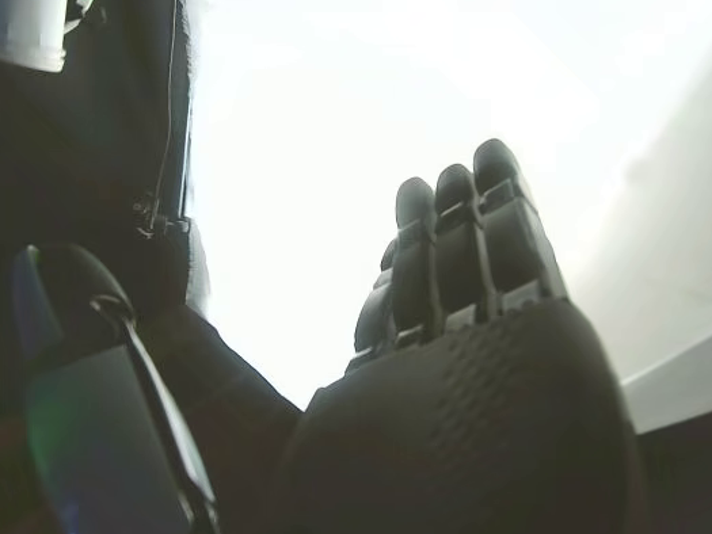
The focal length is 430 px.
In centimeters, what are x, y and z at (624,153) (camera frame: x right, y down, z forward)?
(14.6, -6.2, 22.3)

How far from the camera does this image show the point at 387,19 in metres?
0.283

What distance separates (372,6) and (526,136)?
0.465ft

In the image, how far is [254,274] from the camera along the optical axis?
0.540 m

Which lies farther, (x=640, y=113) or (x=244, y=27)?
(x=244, y=27)

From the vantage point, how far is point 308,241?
44.2 centimetres

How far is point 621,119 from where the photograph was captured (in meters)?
0.217

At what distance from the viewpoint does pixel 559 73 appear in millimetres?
227

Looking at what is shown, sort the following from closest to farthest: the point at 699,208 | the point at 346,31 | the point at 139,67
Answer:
the point at 699,208
the point at 346,31
the point at 139,67

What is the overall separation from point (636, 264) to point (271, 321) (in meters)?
0.432

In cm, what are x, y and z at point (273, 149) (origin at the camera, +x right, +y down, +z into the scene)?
(-8.1, -11.5, 41.6)

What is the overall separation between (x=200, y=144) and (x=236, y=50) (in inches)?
5.48

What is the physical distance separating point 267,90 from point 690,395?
1.295 feet

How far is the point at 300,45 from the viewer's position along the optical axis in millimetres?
342

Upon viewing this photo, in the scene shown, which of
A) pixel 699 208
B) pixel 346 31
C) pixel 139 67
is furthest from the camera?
pixel 139 67

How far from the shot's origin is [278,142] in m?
0.407

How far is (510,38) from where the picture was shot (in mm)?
237

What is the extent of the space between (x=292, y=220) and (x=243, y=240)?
0.346 ft

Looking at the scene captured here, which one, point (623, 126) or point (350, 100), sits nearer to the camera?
point (623, 126)

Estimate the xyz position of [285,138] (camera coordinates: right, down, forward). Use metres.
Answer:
(-0.066, -0.120, 0.399)

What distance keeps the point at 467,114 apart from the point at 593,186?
90mm

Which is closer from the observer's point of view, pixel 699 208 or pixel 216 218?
pixel 699 208

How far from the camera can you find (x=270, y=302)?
547mm
